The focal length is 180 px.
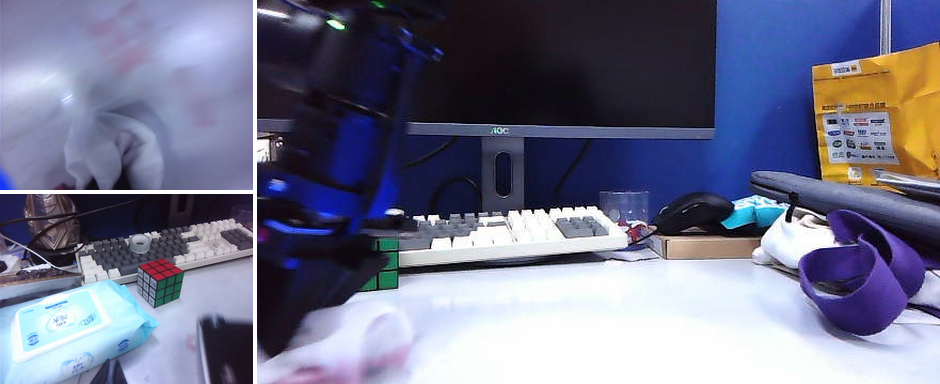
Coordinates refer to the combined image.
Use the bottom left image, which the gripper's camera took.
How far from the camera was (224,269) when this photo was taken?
0.40m

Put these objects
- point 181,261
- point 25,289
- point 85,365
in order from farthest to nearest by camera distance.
point 181,261 → point 25,289 → point 85,365

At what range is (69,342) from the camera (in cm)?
19.4

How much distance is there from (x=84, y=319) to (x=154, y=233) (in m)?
0.32

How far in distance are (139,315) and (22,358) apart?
0.13 metres

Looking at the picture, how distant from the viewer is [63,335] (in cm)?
19.9

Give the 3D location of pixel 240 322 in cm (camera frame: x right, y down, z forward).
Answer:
(17.1, 5.1, 27.8)

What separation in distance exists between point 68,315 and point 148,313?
0.438 feet

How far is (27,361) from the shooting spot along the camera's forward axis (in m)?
0.18

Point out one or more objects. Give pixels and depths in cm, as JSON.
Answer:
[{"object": "keyboard", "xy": [178, 245], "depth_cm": 41.5}, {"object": "tape roll", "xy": [139, 243], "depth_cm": 41.3}, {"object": "light-blue wipes packet", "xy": [67, 328], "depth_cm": 20.6}]

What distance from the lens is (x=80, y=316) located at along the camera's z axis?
0.720 ft

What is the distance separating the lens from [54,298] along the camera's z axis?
0.24 meters

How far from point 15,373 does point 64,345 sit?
50 millimetres

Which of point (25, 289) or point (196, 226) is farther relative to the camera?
point (196, 226)

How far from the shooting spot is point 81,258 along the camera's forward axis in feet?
1.27

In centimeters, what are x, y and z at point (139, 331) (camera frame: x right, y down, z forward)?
(1.3, 5.2, 22.1)

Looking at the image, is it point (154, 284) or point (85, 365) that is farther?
point (154, 284)

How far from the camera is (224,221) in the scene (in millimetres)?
495
